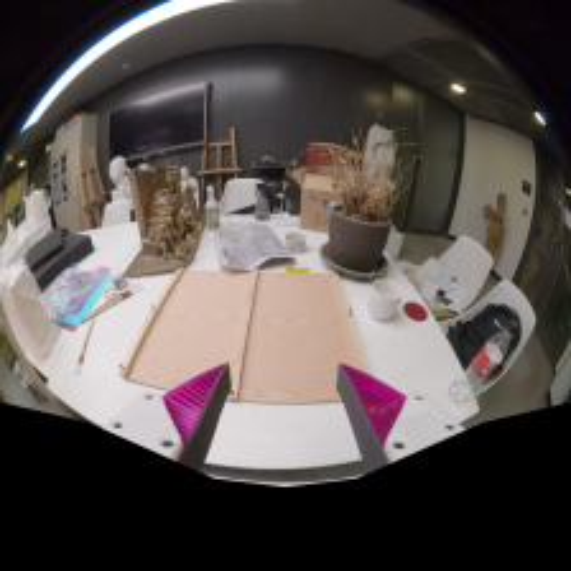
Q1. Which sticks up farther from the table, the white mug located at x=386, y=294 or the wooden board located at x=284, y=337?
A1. It's the white mug.

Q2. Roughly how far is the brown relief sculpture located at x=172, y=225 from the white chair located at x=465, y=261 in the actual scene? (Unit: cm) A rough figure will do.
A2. Around 169 cm, point to point.

